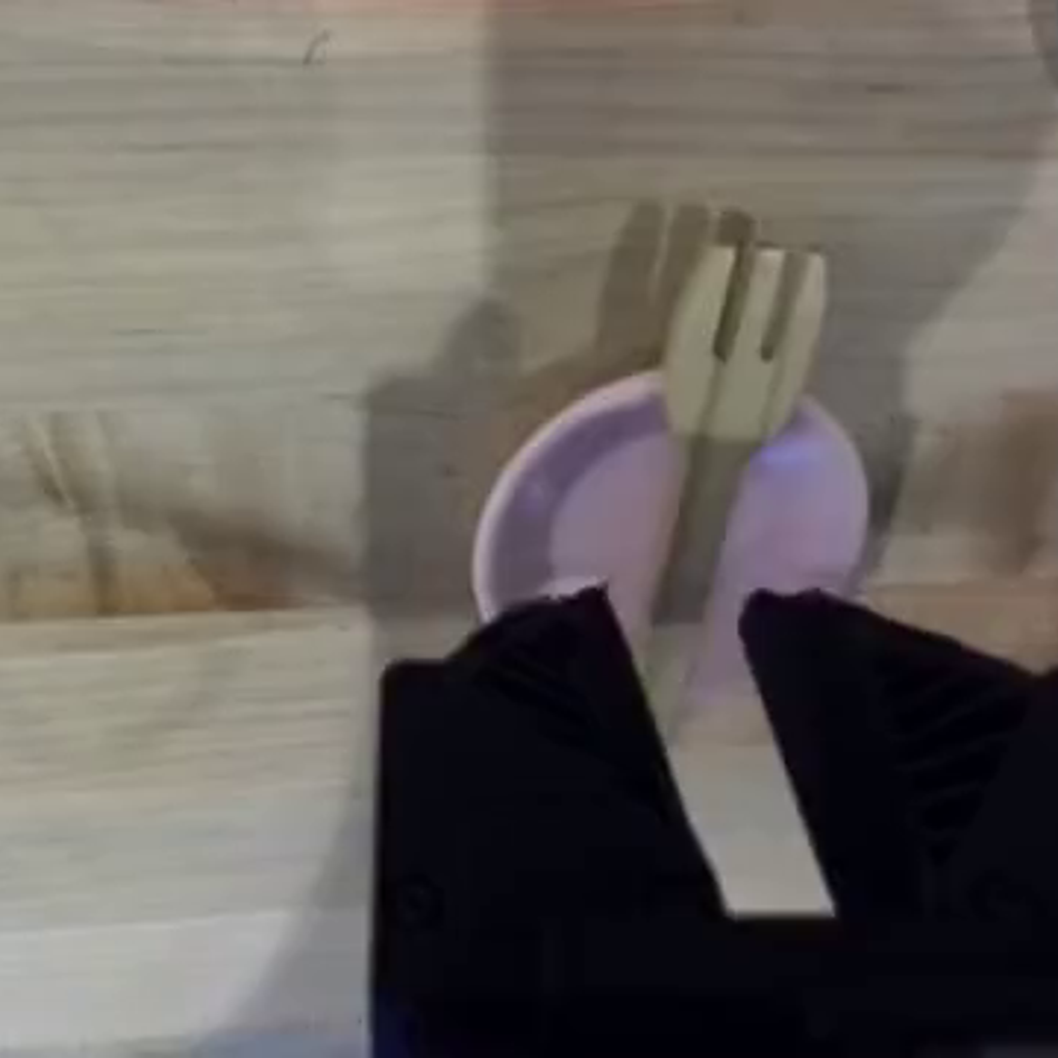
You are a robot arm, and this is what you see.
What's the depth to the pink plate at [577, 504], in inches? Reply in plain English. Around 8.3 inches.
